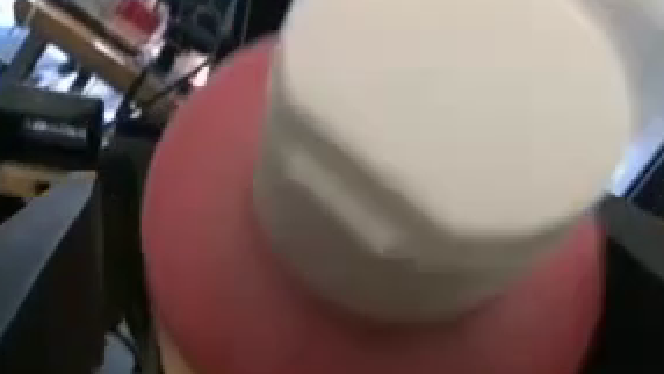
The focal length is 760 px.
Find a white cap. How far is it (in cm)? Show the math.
Position in the image: (449, 114)
Edge pixels: (277, 50), (578, 219)
Apparent size = √((578 − 277)² + (219 − 50)²) = 345 px
Physical size ≈ 2.6 cm
Distance from the camera = focal length × physical size / apparent size = 760 × 2.6 / 345 = 5.7 cm
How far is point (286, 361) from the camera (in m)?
0.07
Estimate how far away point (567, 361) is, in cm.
7.5
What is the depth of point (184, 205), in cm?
8.0
